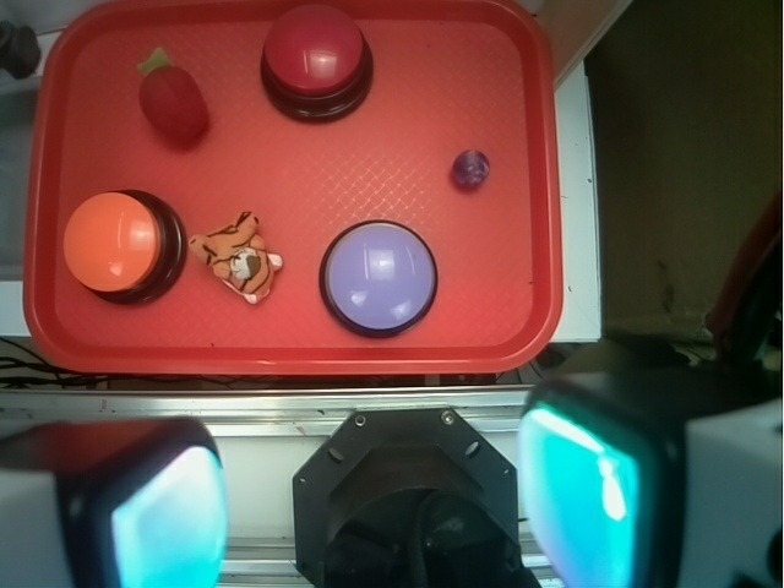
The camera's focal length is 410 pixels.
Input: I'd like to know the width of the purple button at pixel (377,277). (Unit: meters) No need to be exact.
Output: 0.08
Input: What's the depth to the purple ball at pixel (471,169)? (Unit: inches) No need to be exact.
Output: 12
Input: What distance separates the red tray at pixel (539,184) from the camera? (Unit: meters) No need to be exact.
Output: 0.31
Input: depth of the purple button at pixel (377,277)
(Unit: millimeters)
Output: 282
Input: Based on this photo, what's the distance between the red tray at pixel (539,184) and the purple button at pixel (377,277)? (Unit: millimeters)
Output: 150
